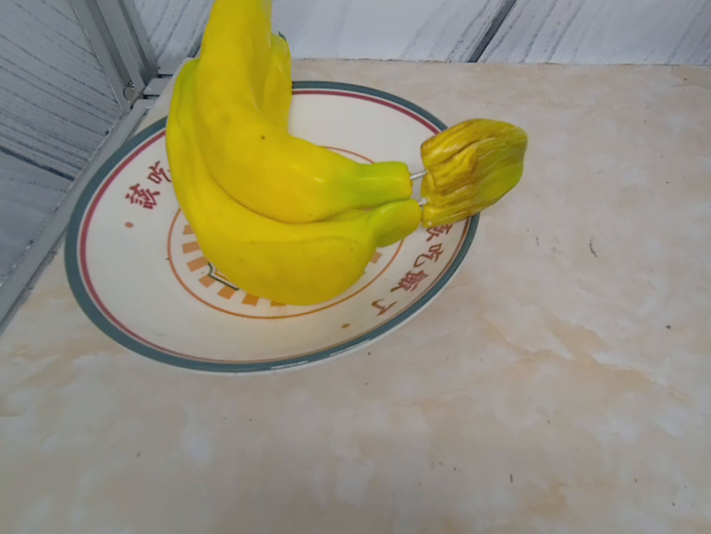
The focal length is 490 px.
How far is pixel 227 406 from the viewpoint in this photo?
7.76 inches

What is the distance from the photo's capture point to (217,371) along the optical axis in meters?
0.181

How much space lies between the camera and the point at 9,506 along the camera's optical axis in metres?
0.179

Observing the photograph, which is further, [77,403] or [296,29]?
[296,29]

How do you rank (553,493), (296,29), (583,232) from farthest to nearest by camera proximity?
(296,29) → (583,232) → (553,493)

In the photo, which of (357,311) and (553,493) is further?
(357,311)

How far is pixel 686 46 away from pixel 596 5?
0.256ft

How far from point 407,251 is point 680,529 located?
0.146 m

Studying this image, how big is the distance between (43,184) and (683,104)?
43.4 cm

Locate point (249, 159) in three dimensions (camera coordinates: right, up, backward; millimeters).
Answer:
(-40, 38, -197)

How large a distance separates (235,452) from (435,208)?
0.395ft

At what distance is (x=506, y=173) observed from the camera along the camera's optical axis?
202 millimetres

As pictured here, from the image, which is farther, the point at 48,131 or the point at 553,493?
the point at 48,131

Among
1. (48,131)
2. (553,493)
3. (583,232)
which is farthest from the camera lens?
(48,131)

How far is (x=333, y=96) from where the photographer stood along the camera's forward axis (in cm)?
30.9

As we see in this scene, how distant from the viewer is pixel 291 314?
0.710ft

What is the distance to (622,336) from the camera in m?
0.205

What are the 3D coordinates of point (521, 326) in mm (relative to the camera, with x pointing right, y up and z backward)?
(75, -26, -212)

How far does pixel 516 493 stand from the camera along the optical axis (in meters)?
0.165

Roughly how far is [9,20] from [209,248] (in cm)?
24.1

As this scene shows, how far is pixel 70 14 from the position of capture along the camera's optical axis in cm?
38.1

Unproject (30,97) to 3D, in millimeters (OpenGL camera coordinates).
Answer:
(-212, 102, -350)

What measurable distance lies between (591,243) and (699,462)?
109 mm
